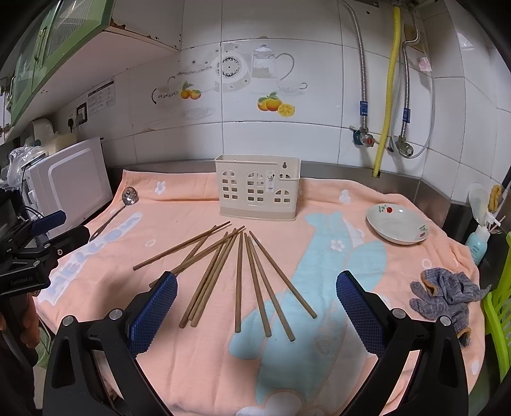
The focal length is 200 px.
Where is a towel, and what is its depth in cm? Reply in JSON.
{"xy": [319, 368], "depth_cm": 17.7}
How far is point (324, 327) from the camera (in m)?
0.230
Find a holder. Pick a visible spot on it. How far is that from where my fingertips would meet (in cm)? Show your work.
Where the fingertips would meet: at (256, 272), depth ≈ 12.9 cm
Holder: at (257, 189), depth ≈ 44.1 cm
Ahead = object depth - fingertip depth = 44.1 - 12.9 = 31.2 cm
Right of the fingertips ≈ 0.5 cm
Down from the fingertips ≈ -10.1 cm
Distance = sqrt(ahead^2 + right^2 + down^2) = sqrt(31.2^2 + 0.5^2 + (-10.1)^2) = 32.8 cm
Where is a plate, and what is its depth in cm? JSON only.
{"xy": [398, 224], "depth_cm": 42.7}
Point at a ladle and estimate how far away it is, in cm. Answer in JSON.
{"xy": [129, 196], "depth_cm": 55.9}
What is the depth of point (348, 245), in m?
0.384
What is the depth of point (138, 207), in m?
0.543
